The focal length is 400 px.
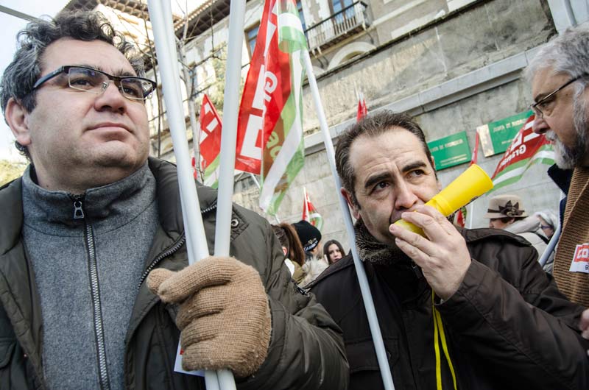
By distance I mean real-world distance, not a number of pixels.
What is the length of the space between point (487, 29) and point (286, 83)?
645cm

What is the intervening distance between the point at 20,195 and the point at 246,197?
28.0 feet

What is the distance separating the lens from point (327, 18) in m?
15.7

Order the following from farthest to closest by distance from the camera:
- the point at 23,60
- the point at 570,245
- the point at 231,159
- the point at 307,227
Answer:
the point at 307,227
the point at 570,245
the point at 23,60
the point at 231,159

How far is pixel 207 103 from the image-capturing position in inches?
212

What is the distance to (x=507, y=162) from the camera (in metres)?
4.55

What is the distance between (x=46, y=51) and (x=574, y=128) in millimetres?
2242

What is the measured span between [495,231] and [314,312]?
2.52ft

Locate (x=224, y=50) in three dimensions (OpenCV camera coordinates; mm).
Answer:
(-2316, -4815, 13391)

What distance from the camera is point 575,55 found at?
6.00 ft

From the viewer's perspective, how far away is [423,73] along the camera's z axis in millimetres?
7957

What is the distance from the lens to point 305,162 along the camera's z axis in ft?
29.4

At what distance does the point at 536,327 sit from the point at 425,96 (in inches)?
280

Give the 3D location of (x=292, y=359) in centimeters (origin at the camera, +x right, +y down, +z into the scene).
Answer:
(0, 40, 98)

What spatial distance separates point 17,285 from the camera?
1118 millimetres

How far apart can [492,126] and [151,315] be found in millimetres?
7025

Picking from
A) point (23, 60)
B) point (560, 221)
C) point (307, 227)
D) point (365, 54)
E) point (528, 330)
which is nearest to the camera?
point (528, 330)

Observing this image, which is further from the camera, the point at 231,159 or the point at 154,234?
the point at 154,234

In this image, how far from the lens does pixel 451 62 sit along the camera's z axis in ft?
25.2

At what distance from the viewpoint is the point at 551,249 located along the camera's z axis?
96.6 inches

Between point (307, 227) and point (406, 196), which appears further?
point (307, 227)

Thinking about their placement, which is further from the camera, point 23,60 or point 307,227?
point 307,227

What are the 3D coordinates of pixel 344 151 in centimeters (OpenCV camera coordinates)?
(22, -19, 179)
